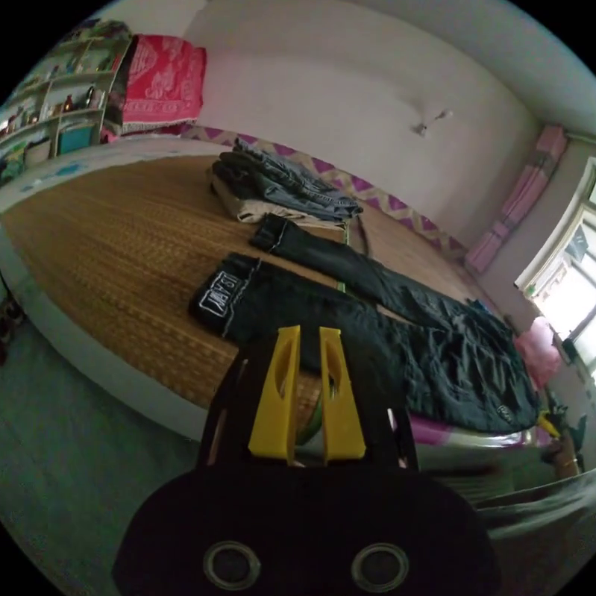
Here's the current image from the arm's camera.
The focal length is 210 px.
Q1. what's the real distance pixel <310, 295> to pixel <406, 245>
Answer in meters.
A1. approx. 1.078 m

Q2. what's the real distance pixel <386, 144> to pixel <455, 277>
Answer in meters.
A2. approx. 1.491 m

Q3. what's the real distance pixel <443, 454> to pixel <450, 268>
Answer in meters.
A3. approx. 1.617 m

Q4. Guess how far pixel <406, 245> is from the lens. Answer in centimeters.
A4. approx. 117.4 cm

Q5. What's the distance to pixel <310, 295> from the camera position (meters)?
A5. approx. 0.361 m

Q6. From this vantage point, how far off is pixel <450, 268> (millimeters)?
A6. approx. 1449 mm

